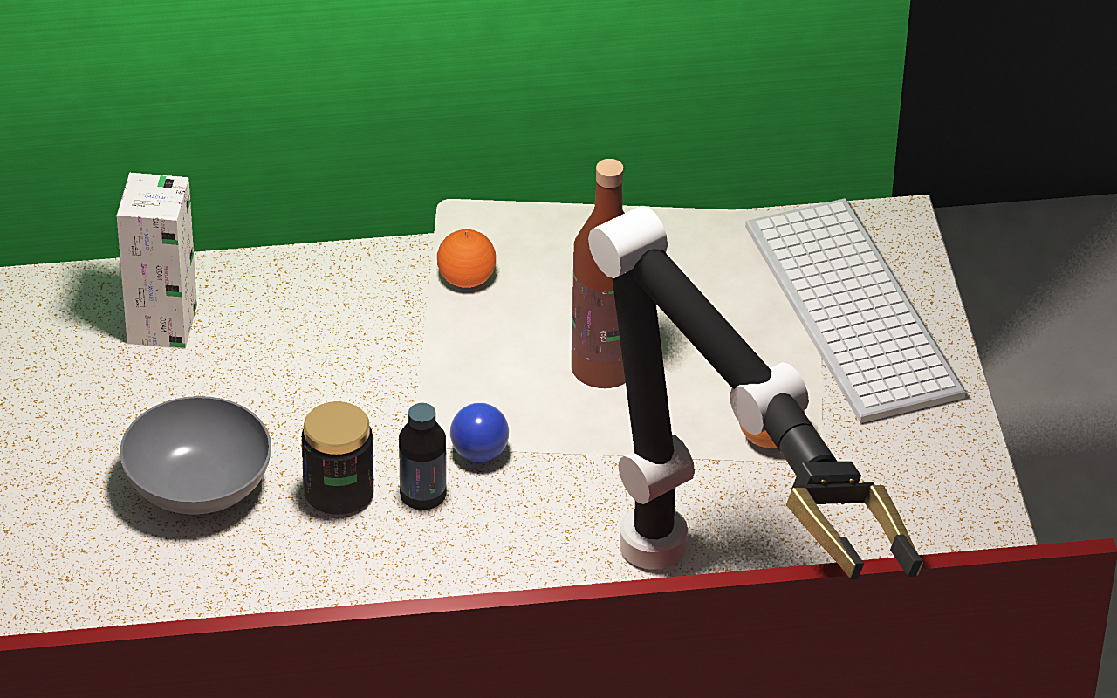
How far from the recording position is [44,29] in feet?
15.402

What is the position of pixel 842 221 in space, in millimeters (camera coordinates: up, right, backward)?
(153, 341, -4709)

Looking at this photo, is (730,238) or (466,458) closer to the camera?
(466,458)

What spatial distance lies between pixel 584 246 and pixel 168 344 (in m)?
0.518

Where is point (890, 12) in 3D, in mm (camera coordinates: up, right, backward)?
(416, 410, -4853)

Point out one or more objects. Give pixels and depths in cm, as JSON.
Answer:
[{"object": "ball", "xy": [479, 432], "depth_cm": 437.8}, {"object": "keyboard", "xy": [854, 311], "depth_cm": 459.2}]

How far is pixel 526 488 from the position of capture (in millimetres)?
4395

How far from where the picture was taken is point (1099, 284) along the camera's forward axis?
5688 millimetres

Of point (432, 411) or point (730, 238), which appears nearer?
point (432, 411)

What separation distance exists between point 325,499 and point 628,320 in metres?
0.442

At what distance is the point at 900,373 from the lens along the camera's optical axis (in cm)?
451.6

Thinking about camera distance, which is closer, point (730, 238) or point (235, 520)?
point (235, 520)

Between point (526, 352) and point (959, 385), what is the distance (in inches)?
19.73

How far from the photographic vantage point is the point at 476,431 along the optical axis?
4378 millimetres

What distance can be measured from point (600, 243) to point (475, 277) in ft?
1.792

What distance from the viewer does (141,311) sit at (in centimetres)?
452.2

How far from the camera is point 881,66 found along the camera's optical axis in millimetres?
4910

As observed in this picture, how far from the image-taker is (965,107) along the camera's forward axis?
18.623 ft
